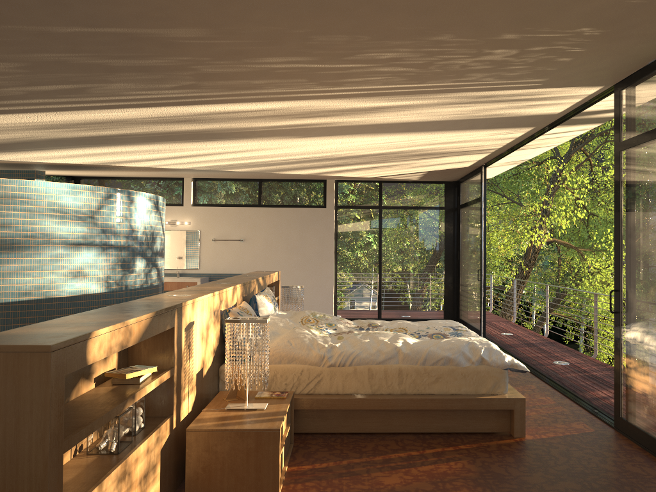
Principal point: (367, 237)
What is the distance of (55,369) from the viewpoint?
171cm

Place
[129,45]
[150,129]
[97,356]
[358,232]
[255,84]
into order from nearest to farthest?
[97,356]
[129,45]
[255,84]
[150,129]
[358,232]

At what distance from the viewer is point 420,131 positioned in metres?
4.79

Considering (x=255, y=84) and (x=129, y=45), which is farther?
(x=255, y=84)

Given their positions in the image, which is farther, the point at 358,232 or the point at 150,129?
the point at 358,232

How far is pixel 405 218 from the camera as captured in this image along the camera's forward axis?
9.99 metres

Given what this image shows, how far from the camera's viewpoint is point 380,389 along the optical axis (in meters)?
3.91

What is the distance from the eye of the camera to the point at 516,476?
3.18 meters

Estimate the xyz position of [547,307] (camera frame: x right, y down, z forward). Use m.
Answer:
(2.69, 1.04, 8.46)

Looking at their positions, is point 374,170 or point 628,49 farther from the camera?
point 374,170

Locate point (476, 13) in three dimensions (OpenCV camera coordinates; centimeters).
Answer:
(45, -93, 235)

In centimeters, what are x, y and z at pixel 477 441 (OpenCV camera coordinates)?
(73, 136, 377)

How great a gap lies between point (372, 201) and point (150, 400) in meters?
7.33

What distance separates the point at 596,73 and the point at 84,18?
306cm

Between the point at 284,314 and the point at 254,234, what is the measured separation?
15.7 feet

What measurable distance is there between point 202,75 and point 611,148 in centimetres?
1340

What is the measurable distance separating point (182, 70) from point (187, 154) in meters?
1.90

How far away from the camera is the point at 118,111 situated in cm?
298

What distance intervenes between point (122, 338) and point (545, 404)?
3602 millimetres

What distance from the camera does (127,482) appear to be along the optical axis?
2288mm

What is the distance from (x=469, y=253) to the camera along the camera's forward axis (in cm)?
892

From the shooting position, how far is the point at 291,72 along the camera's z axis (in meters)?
2.76

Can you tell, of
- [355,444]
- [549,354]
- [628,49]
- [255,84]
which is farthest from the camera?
[549,354]
